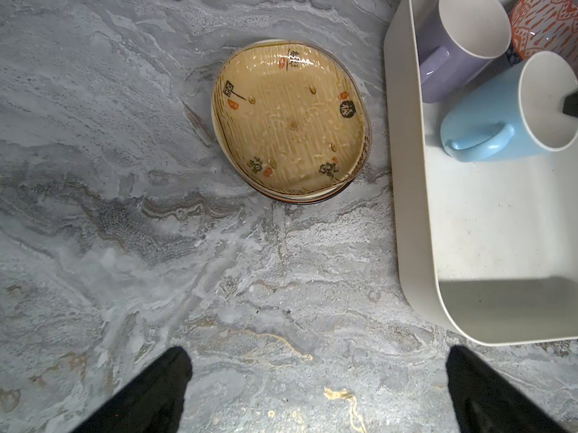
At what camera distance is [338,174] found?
26.8 cm

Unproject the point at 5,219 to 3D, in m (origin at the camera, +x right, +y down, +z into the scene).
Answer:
(-0.229, 0.002, 0.251)

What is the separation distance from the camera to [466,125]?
0.845ft

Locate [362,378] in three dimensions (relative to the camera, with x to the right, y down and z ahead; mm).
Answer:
(72, 147, 263)

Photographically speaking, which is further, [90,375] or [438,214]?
[438,214]

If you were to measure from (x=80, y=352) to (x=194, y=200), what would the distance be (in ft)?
0.467

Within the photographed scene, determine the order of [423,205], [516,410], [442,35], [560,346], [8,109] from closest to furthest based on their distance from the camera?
1. [516,410]
2. [423,205]
3. [442,35]
4. [8,109]
5. [560,346]

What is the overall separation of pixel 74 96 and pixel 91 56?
4.3cm

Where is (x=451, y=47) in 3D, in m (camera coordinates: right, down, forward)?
(0.160, -0.155, 0.246)

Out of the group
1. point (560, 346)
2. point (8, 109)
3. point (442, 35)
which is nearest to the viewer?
point (442, 35)

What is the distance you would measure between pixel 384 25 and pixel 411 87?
151 millimetres

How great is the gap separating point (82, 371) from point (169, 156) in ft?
0.586

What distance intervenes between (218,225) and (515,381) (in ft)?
1.175

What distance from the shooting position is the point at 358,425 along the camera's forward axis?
0.255m

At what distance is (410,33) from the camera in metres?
0.252

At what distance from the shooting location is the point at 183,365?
101 mm

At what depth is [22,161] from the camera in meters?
0.261

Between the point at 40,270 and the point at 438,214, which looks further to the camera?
the point at 438,214

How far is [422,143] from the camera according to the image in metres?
0.228

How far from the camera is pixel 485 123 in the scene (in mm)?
234

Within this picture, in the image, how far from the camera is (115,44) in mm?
291

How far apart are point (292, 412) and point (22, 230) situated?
269 millimetres

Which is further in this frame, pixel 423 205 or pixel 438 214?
pixel 438 214
